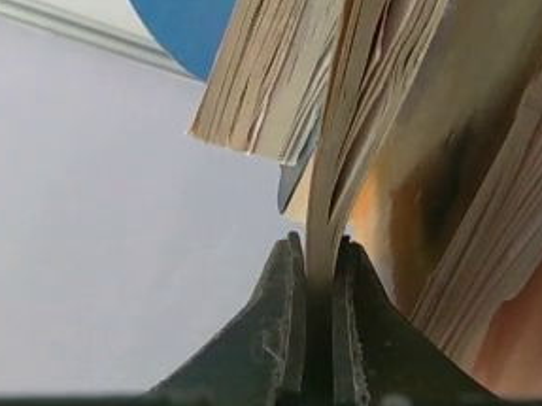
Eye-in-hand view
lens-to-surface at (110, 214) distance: 41.3 inches
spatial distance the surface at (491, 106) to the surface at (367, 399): 2.9 inches
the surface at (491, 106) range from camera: 5.1 inches
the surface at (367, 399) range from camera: 2.9 inches
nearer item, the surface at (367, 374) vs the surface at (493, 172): the surface at (367, 374)
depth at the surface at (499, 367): 6.1 inches
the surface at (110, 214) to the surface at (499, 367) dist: 36.8 inches
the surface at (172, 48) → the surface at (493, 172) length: 11.4 inches
